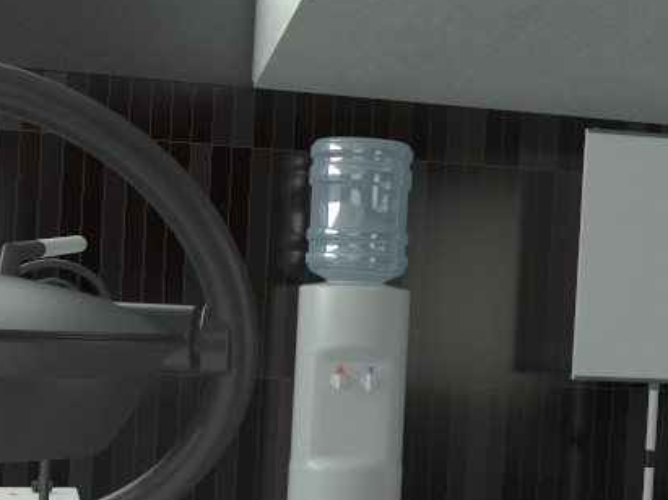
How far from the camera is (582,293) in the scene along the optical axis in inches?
214

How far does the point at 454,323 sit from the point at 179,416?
3.72ft

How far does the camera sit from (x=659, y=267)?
5472 millimetres

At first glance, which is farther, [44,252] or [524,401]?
[524,401]

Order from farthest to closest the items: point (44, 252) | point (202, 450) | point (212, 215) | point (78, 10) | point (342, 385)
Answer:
point (78, 10) > point (342, 385) > point (44, 252) > point (202, 450) > point (212, 215)

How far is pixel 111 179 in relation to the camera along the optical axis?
5464mm

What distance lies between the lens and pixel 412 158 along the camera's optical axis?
5.34 metres

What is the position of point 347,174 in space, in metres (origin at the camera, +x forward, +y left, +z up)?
(5.20, -0.05, 0.27)

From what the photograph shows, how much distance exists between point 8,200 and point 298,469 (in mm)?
1436

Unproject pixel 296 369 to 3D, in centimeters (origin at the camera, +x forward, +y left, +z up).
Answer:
(529, 14, -44)

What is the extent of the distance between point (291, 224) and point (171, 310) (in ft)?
17.2

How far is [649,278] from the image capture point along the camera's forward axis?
5465 millimetres

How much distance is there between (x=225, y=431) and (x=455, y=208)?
212 inches

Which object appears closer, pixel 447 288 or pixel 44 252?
pixel 44 252

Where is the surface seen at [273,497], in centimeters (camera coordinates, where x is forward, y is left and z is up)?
(555, 23, -96)

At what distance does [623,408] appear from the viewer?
230 inches

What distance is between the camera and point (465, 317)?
18.8 feet

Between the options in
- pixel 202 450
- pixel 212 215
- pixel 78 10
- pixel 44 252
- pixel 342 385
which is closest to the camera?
pixel 212 215

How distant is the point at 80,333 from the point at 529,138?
219 inches

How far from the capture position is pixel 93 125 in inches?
13.2

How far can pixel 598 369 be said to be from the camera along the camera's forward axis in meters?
5.43

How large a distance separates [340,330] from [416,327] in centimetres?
61
